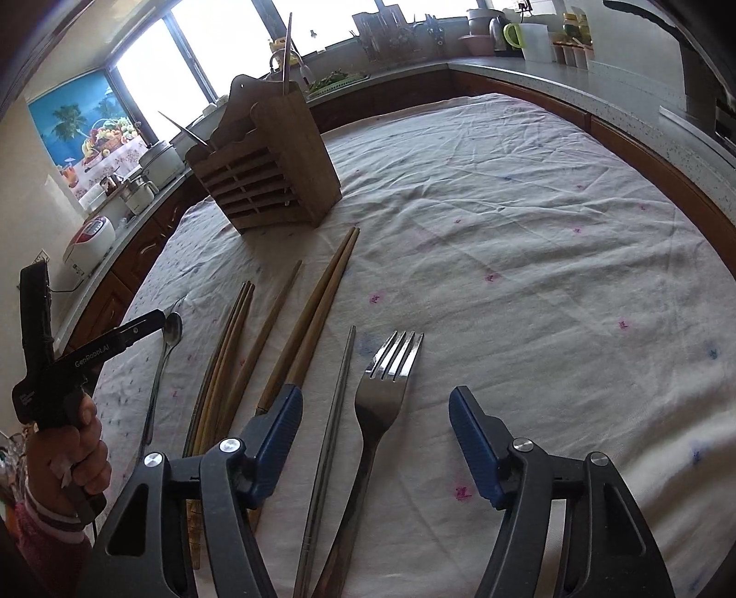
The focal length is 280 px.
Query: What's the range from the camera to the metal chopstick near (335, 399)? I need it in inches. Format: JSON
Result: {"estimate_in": 5.8}
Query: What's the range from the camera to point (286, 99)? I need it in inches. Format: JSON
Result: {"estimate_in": 7.6}
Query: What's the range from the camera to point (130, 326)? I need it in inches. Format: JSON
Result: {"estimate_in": 7.0}
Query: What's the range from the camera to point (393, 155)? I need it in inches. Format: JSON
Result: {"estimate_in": 12.7}
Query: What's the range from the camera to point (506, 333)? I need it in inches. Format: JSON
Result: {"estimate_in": 5.4}
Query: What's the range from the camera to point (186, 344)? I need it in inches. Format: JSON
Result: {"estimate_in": 9.1}
